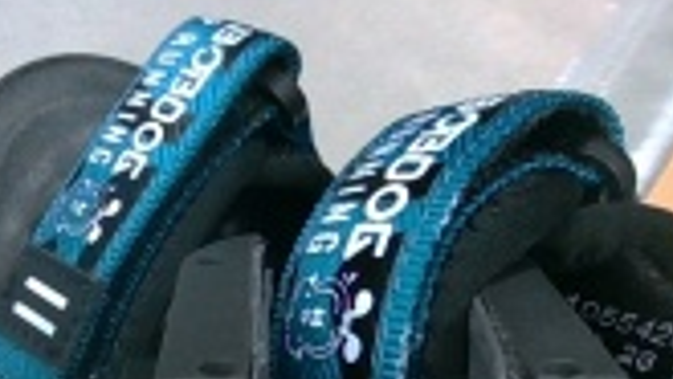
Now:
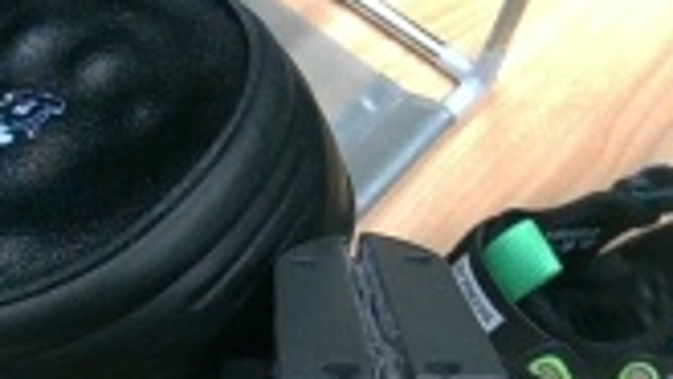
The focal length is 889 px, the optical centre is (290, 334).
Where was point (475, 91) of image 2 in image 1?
hidden
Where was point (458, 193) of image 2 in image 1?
hidden
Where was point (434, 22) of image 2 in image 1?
hidden
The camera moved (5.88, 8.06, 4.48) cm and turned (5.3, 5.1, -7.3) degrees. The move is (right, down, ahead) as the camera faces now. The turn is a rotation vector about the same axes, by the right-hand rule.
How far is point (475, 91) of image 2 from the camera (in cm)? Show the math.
In image 1: hidden, so can't triangulate
Estimated depth ≈ 39.9 cm
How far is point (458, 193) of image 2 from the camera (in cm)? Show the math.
In image 1: hidden, so can't triangulate
Estimated depth ≈ 38.6 cm
